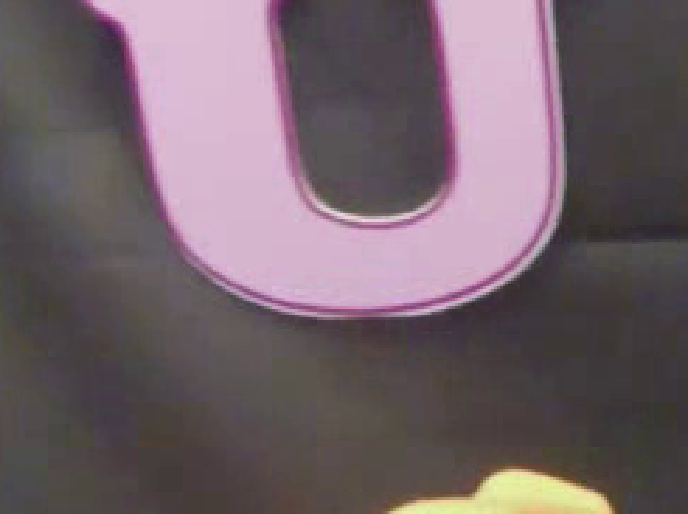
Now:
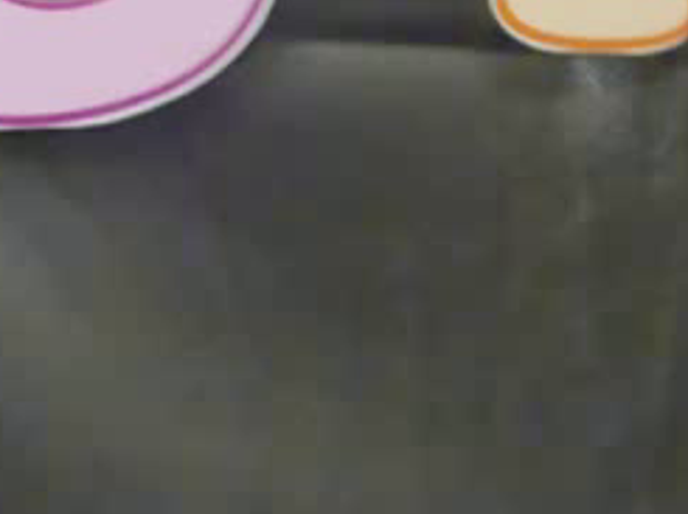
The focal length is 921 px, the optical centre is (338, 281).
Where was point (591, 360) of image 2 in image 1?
out of view
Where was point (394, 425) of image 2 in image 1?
[650, 507]
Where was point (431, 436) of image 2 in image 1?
[676, 512]
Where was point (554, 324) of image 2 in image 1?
out of view
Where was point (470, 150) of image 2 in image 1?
out of view
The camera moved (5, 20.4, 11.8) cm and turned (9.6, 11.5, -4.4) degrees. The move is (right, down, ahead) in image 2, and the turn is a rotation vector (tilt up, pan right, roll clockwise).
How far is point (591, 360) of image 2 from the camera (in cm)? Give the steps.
Same point in image 1: out of view, so can't triangulate
Estimated depth ≈ 45.8 cm
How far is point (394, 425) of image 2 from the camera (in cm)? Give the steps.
Same point in image 1: (650, 507)
Lens distortion: too large to triangulate
Estimated depth ≈ 46.0 cm
